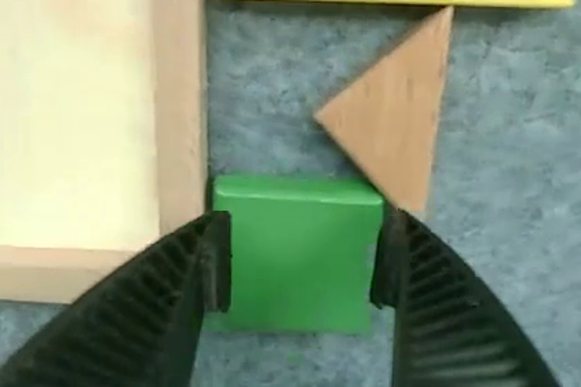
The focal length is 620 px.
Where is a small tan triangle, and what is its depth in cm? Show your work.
Position in the image: (382, 119)
Opposite edges: (336, 95), (440, 110)
Size in the image = sqrt((440 - 336)^2 + (110 - 95)^2) = 105 px
Physical size ≈ 2.1 cm
Distance from the camera = focal length * physical size / size in the image = 620 * 2.1 / 105 = 12.4 cm
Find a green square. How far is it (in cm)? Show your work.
Position in the image: (302, 232)
Opposite edges: (293, 330), (298, 177)
Size in the image = sqrt((298 - 293)^2 + (330 - 177)^2) = 153 px
Physical size ≈ 3.4 cm
Distance from the camera = focal length * physical size / size in the image = 620 * 3.4 / 153 = 13.8 cm
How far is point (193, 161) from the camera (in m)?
0.130
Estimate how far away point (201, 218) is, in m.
0.124
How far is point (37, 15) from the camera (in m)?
0.128
